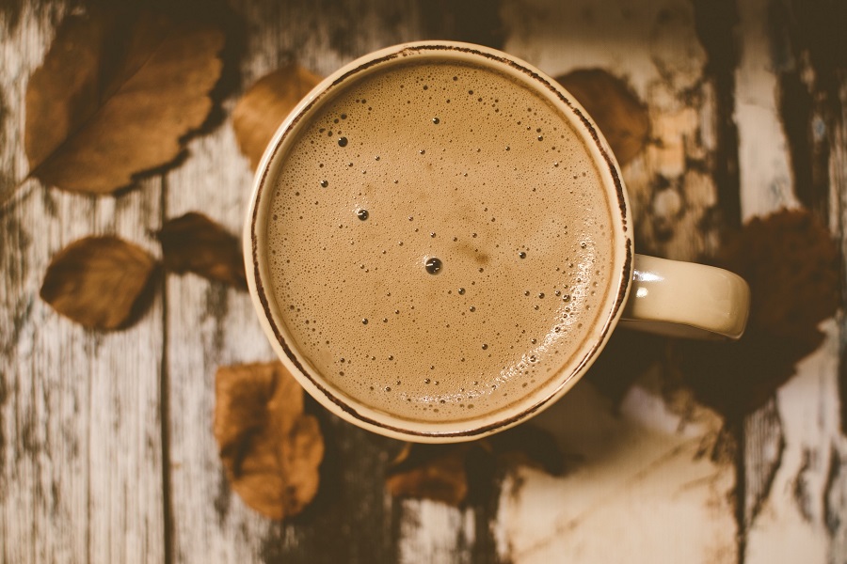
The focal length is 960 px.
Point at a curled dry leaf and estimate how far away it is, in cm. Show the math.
Pixel: (775, 311)
Edges: (722, 411), (814, 217)
Apparent span = √((814 − 722)² + (411 − 217)²) = 215 px
Actual span ≈ 5.8 cm
Depth = focal length × actual span ÷ apparent span = 960 × 5.8 ÷ 215 = 25.9 cm
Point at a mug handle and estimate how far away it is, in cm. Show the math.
Pixel: (686, 300)
Edges: (630, 292), (749, 308)
Apparent span = √((749 − 630)² + (308 − 292)²) = 120 px
Actual span ≈ 2.7 cm
Depth = focal length × actual span ÷ apparent span = 960 × 2.7 ÷ 120 = 21.6 cm
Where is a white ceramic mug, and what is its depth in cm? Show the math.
Pixel: (620, 305)
Edges: (251, 211), (748, 308)
Apparent span = √((748 − 251)² + (308 − 211)²) = 506 px
Actual span ≈ 11.5 cm
Depth = focal length × actual span ÷ apparent span = 960 × 11.5 ÷ 506 = 21.8 cm
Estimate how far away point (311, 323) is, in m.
0.23
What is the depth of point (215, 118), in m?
0.26
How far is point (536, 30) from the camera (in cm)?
26.2
